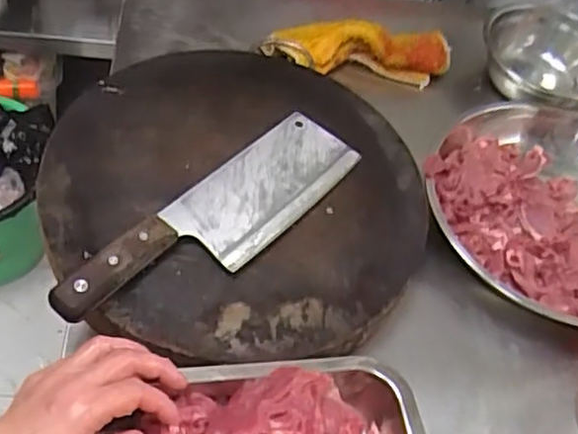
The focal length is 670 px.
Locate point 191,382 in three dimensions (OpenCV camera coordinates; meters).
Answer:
(-0.070, 0.118, 0.473)

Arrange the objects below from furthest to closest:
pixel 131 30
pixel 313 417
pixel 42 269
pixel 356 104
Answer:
pixel 42 269
pixel 131 30
pixel 356 104
pixel 313 417

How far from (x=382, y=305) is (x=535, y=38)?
1.303ft

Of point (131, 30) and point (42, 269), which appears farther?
point (42, 269)

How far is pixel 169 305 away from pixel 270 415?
4.77 inches

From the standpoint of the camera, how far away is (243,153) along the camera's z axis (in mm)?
601

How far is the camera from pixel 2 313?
1358 mm

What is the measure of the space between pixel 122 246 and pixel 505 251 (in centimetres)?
32.4

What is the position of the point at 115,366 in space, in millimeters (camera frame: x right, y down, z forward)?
(-117, 100, 438)

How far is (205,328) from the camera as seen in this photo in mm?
504

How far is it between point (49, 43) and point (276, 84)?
0.730 m

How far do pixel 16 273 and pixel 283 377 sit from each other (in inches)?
41.03

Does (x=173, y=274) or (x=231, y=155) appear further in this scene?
(x=231, y=155)

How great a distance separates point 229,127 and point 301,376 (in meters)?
0.257

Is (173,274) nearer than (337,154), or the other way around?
(173,274)

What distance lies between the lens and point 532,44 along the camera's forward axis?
772 millimetres

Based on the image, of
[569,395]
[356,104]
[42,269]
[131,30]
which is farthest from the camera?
[42,269]

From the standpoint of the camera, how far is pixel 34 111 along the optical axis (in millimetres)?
1274

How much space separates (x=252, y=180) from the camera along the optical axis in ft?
1.914

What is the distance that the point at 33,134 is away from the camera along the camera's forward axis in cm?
127.9

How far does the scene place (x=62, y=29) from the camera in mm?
1209

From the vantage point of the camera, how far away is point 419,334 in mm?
580

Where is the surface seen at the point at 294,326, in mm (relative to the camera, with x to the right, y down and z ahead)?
(3, 84, 519)
